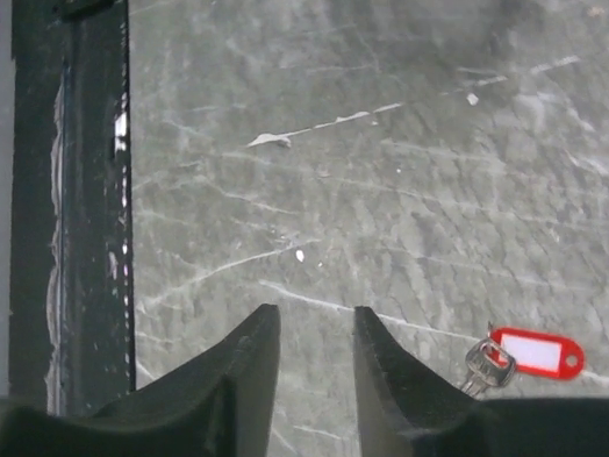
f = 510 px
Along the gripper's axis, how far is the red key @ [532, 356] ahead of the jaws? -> 0.050 m
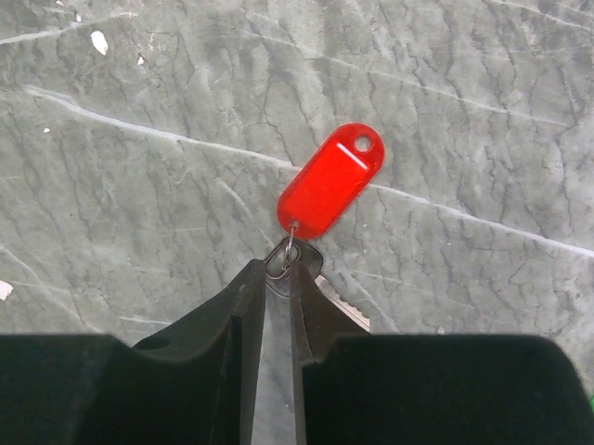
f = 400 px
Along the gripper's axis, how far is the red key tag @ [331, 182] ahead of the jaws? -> 0.023 m
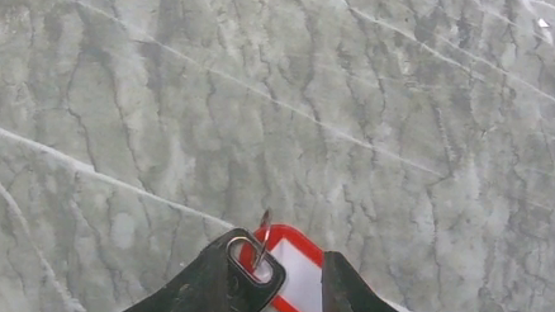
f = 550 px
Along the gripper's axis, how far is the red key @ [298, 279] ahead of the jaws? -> 0.006 m
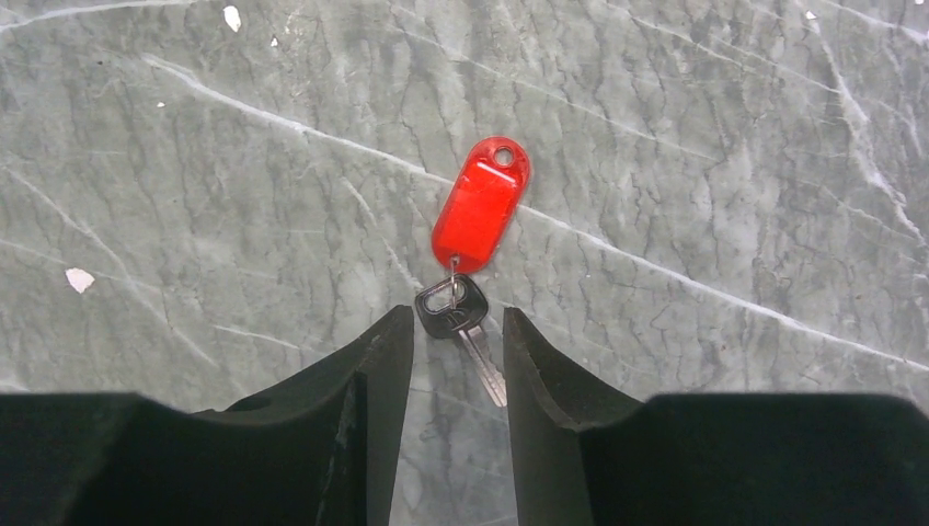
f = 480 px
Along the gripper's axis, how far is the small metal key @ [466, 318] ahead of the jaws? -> 0.012 m
